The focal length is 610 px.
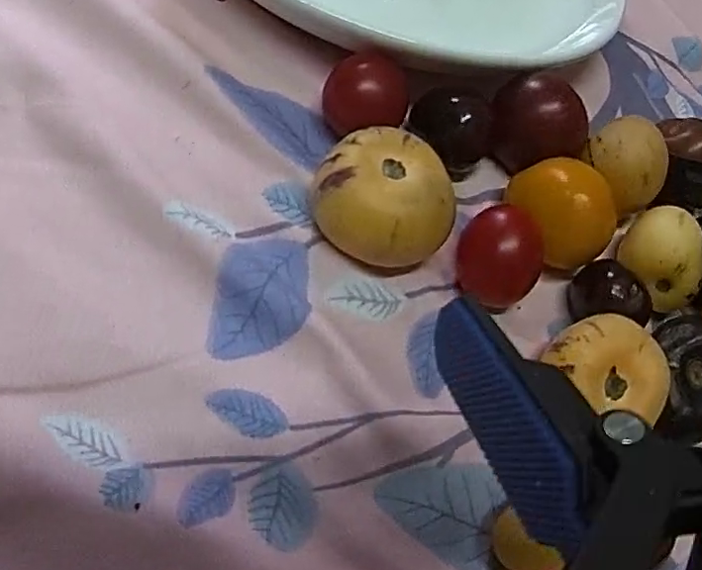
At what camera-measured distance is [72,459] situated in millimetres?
145

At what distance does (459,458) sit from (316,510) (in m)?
0.04

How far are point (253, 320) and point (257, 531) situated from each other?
2.44 inches

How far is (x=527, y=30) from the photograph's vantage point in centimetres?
27.4

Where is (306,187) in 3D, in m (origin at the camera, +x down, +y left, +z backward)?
(-0.033, 0.015, -0.202)

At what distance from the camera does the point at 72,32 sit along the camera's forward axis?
0.669 ft

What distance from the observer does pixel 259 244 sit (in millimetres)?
188

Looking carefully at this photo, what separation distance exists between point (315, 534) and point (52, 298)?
0.329 ft

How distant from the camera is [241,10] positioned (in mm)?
228

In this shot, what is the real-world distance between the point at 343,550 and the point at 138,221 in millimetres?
117

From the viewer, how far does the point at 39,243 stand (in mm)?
167

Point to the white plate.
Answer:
(394, 16)

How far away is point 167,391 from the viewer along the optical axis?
0.16 m

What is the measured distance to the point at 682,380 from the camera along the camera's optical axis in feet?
0.61

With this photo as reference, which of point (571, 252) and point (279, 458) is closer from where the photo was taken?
point (279, 458)

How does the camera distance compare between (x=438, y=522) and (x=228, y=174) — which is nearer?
(x=438, y=522)

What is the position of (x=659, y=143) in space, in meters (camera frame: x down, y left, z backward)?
(-0.045, -0.125, -0.215)

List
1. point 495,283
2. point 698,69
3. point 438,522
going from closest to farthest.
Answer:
point 438,522 < point 495,283 < point 698,69
